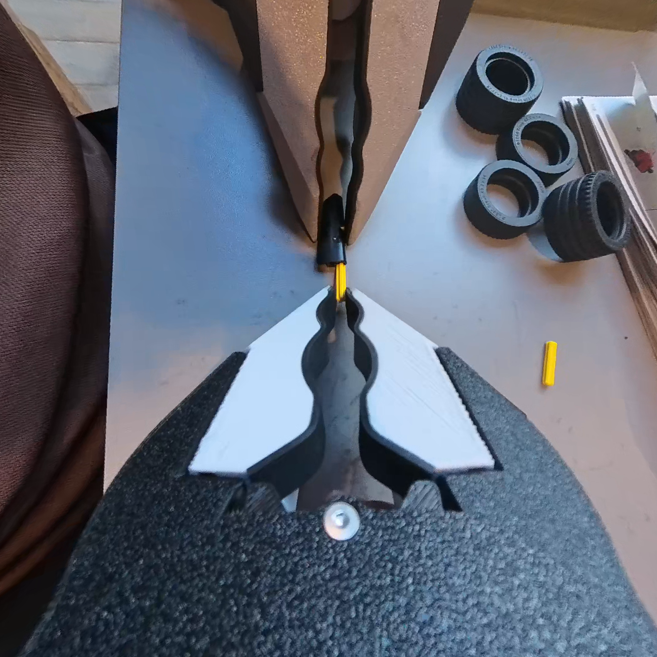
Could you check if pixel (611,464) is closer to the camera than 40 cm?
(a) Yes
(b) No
a
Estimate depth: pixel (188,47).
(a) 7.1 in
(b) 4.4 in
a
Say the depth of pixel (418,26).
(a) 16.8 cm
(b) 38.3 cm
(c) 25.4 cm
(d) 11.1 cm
d
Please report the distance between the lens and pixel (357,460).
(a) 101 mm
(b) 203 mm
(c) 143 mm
c
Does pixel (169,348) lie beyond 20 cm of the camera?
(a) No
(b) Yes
a
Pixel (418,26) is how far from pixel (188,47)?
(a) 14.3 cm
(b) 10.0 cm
a
